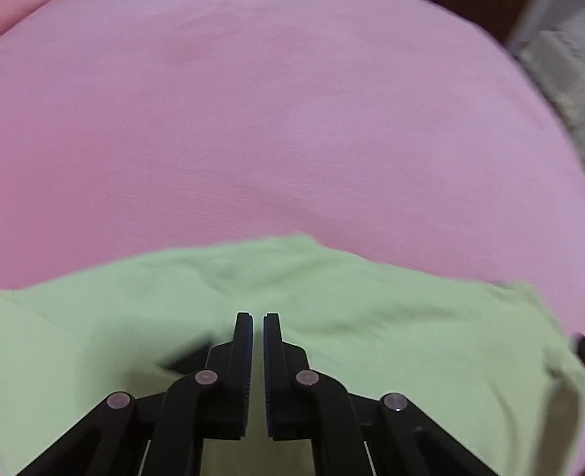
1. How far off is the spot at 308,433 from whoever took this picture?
From the viewpoint of this photo, the spot at 308,433 is 65 mm away.
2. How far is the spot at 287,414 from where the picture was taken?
From the lens, the spot at 287,414 is about 67 mm away.
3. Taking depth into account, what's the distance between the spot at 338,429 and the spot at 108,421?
Measured in 3D, the distance from the spot at 338,429 to the spot at 108,421 is 57 mm.
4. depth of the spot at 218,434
The camera sees the spot at 218,434 at a depth of 61 mm.
